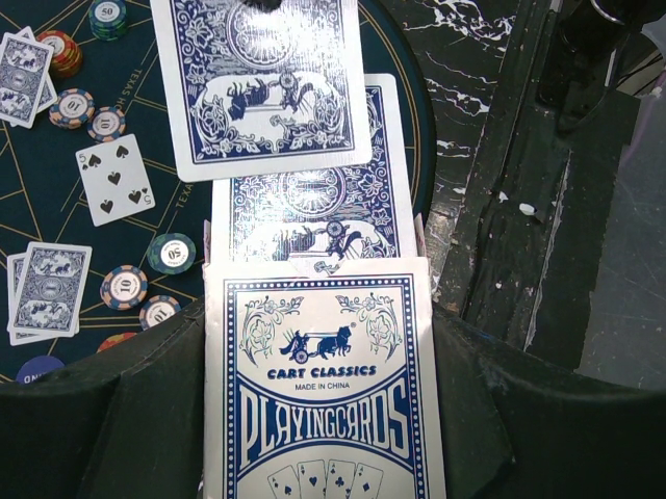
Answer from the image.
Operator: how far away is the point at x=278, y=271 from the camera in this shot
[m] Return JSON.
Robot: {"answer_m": 0.117}
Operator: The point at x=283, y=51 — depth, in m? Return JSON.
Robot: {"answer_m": 0.128}
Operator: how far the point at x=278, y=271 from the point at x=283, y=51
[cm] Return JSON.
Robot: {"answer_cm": 7.0}
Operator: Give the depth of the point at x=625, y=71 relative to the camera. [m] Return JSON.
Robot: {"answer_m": 0.478}
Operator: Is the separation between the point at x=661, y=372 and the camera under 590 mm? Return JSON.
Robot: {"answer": true}
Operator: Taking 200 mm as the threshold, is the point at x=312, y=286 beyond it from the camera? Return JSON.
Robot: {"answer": false}
